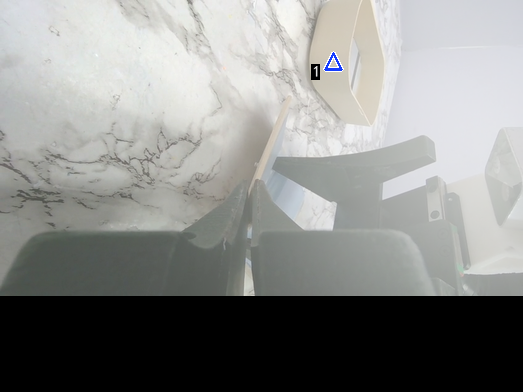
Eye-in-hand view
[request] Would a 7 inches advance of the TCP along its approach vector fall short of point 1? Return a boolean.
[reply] False
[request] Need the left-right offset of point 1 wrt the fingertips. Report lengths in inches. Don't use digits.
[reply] Three inches to the right
